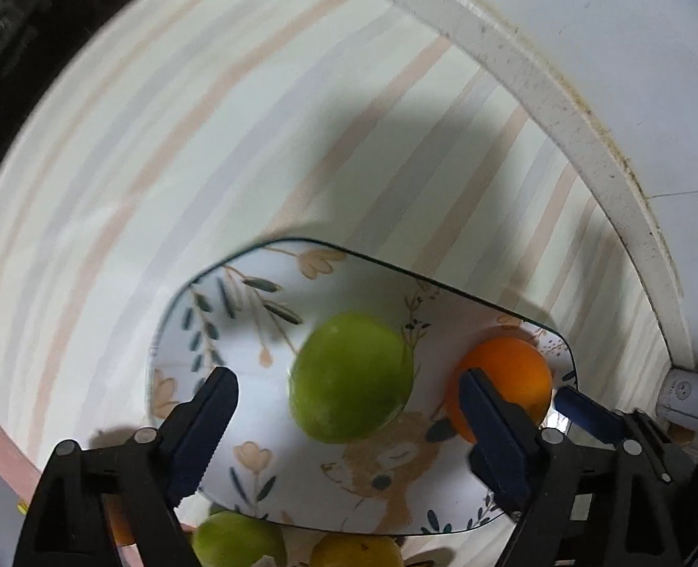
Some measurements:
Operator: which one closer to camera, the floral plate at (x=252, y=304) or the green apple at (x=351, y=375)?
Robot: green apple
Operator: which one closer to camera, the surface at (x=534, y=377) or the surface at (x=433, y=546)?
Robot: surface at (x=534, y=377)
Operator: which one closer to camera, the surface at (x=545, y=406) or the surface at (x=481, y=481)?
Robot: surface at (x=545, y=406)
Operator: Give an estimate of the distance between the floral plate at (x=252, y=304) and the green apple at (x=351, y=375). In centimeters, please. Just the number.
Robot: 6.4
